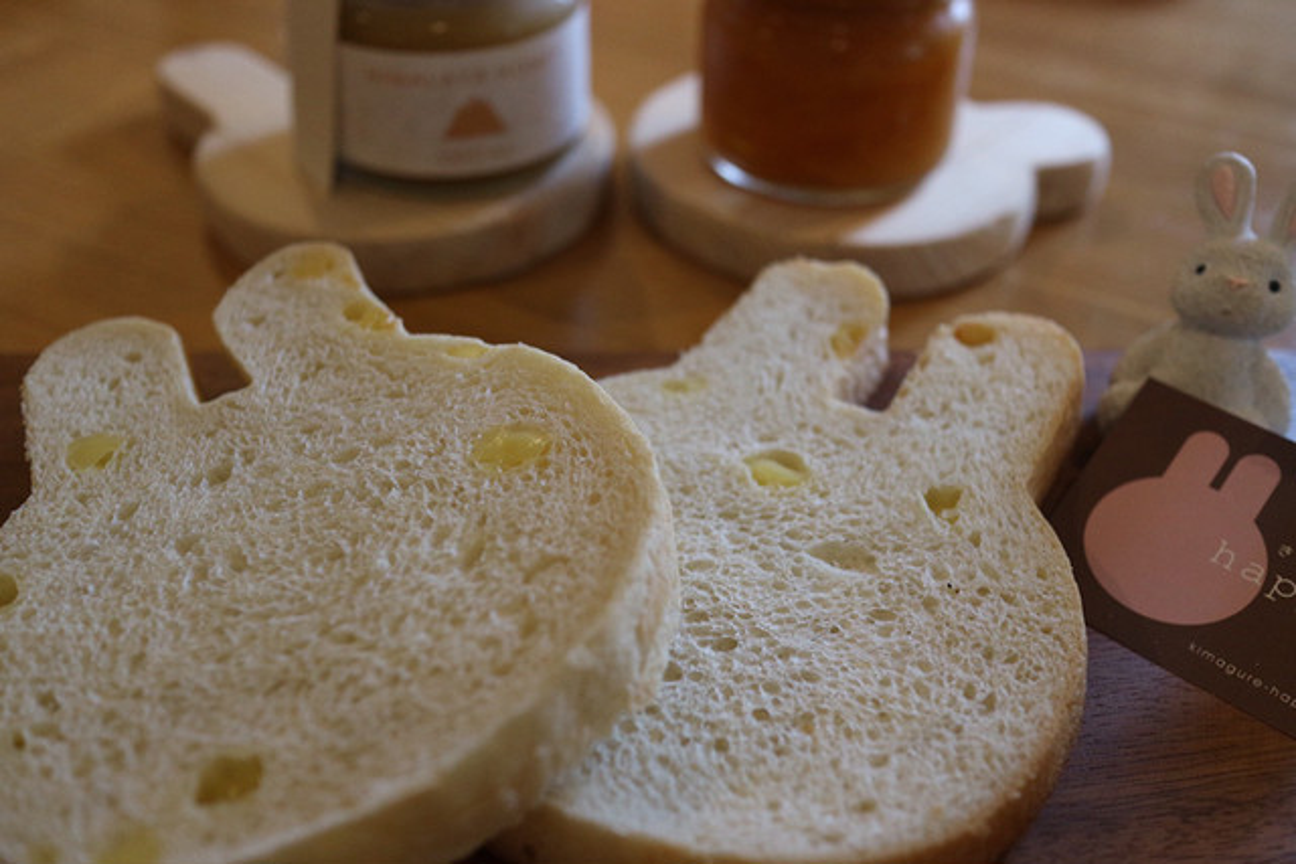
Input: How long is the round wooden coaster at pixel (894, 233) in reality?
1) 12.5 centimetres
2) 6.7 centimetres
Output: 1)
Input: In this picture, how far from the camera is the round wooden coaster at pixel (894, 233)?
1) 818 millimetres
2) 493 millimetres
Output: 2)
